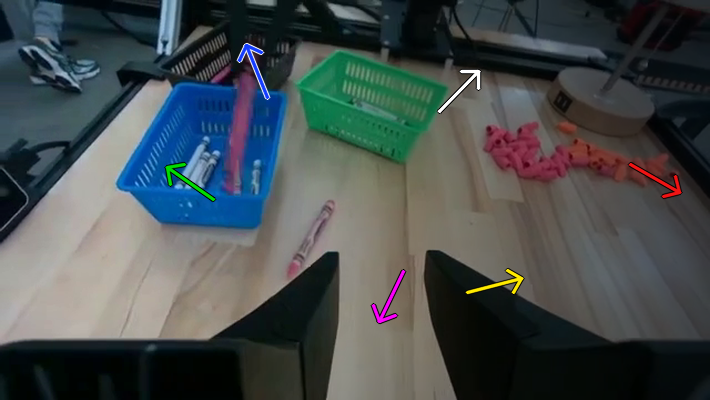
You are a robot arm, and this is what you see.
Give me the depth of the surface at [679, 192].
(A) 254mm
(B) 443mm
(B) 443mm

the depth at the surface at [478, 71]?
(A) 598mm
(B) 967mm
(A) 598mm

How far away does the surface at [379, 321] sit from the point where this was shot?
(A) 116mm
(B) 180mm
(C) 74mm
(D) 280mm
(D) 280mm

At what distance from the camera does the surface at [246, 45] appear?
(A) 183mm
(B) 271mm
(A) 183mm

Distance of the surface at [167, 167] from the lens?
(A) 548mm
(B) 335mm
(B) 335mm

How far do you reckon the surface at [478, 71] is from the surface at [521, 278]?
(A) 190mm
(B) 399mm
(B) 399mm

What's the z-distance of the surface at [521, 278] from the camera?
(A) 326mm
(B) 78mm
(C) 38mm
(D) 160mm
(A) 326mm

